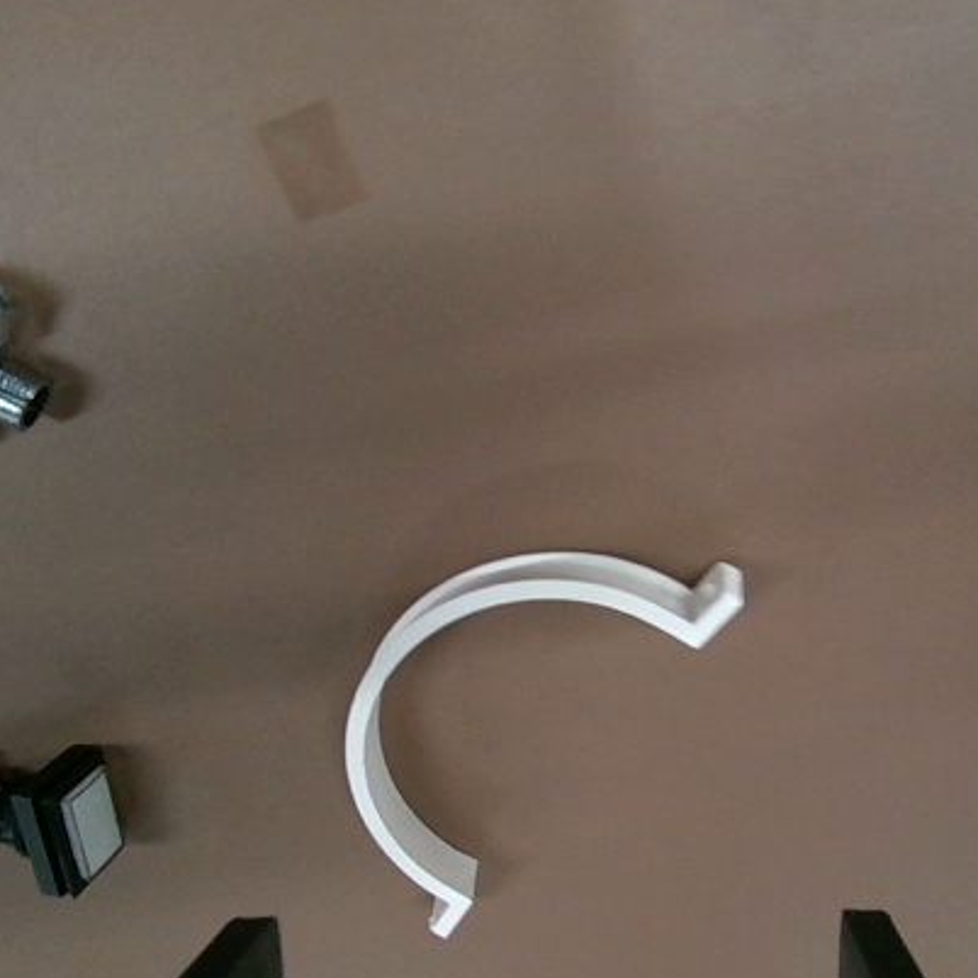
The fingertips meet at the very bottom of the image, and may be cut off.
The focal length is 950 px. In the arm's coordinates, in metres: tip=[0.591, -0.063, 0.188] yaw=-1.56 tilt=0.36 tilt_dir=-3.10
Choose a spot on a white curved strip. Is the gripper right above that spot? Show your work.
White curved strip: pixel (587, 577)
Spot straight below the gripper: (586, 515)
Gap right in the picture ~ 0.000 m
Gap up in the picture ~ -0.019 m
Picture right, in the arm's axes = (cos(yaw), sin(yaw)) = (cos(-1.56), sin(-1.56)) = (0.011, -1.000)
Picture up, in the arm's axes = (-sin(yaw), cos(yaw)) = (1.000, 0.011)
Move = gap right * picture right + gap up * picture up = 0.000 * (0.011, -1.000) + (-0.019) * (1.000, 0.011) = (-0.019, 0.000) m
Goal = tip + move = (0.591, -0.063) + (-0.019, 0.000) = (0.572, -0.063) m
Distance to move = sqrt((-0.019)**2 + 0.000**2) = 0.019 m
Lined up (within 0.02 m)? 0.019 < 0.02, so yes
